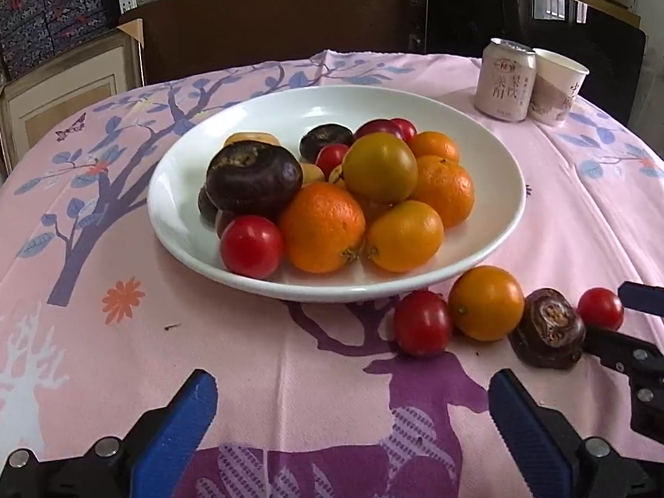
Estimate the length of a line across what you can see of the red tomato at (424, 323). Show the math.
Real span ≈ 2.7 cm
Edge pixels: (392, 327), (452, 320)
Span in the image = √((452 − 392)² + (327 − 320)²) = 60 px
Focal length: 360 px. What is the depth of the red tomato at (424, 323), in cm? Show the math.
Depth = focal length × real span / span in the image = 360 × 2.7 / 60 = 16.2 cm
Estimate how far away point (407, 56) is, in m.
0.479
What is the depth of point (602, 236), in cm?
22.7
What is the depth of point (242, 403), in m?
0.149
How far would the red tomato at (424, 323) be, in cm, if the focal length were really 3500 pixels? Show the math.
Depth = focal length × real span / span in the image = 3500 × 2.7 / 60 = 157.5 cm
